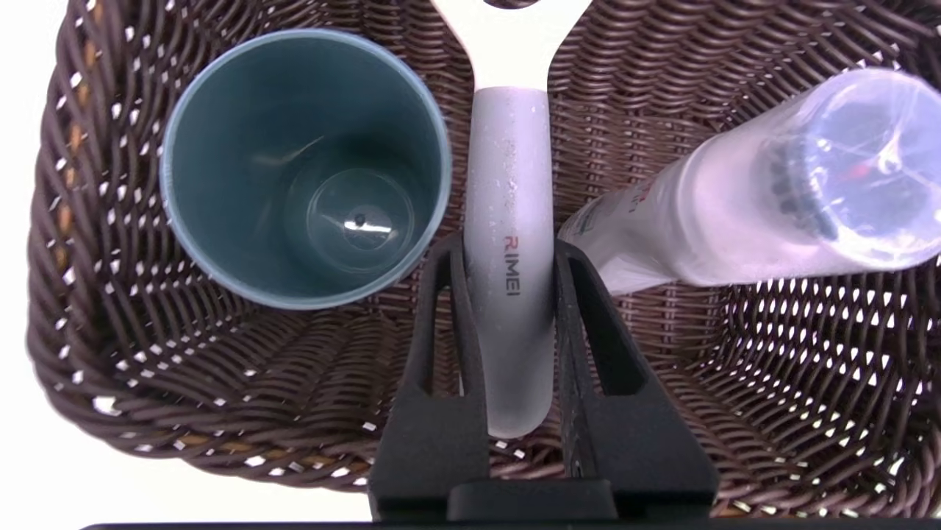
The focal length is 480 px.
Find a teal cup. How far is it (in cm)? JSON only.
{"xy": [305, 164], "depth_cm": 19.9}
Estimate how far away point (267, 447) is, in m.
0.136
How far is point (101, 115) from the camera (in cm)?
13.5
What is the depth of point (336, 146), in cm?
19.9
